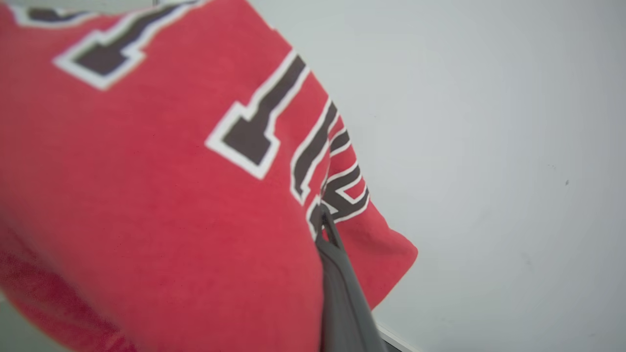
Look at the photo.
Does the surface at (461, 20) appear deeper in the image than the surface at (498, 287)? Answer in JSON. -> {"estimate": false}
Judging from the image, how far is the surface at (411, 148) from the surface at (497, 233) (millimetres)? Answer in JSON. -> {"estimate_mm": 237}
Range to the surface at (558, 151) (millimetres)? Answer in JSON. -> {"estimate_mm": 374}
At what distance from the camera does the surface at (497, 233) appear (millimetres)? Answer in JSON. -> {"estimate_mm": 457}
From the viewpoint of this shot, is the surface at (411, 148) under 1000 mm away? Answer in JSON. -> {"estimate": true}
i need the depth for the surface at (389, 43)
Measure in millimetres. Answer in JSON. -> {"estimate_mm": 486}
